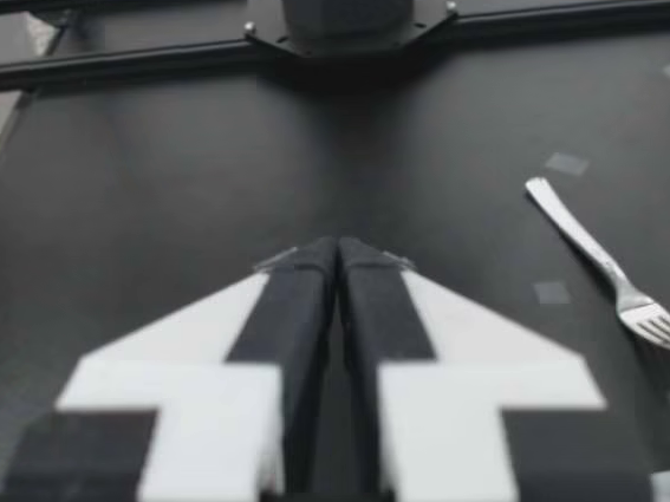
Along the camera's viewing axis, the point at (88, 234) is 0.55 m out.
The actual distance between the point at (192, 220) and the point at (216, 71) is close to 0.23 m.
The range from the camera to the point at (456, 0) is 0.80 m.
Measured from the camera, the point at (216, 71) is 0.72 m away.
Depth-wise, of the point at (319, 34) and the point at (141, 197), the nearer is the point at (141, 197).
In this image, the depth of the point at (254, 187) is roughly 0.58 m.
